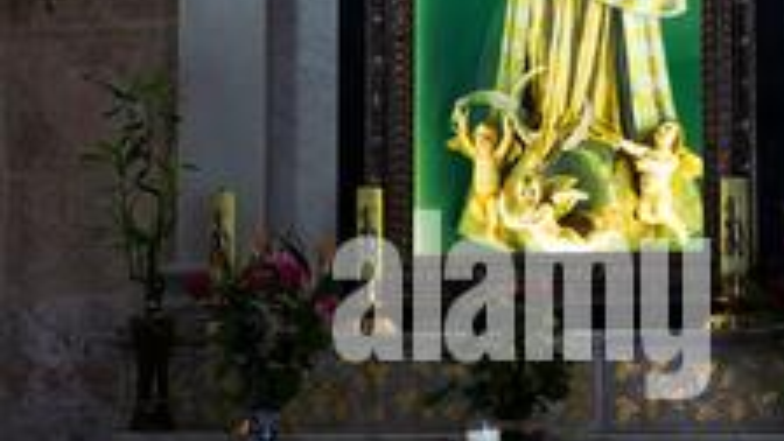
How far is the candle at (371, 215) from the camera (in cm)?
614.1
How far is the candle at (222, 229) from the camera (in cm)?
612.9
